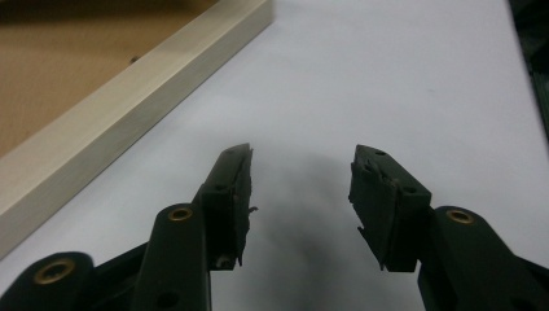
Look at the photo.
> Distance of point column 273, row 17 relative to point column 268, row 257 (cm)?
15.0 cm
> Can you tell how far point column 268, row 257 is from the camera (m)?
0.115 m
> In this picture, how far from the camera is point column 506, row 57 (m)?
0.181 m
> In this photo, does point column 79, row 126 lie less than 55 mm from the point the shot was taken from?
no
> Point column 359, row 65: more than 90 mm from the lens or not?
yes
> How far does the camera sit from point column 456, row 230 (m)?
0.061 m
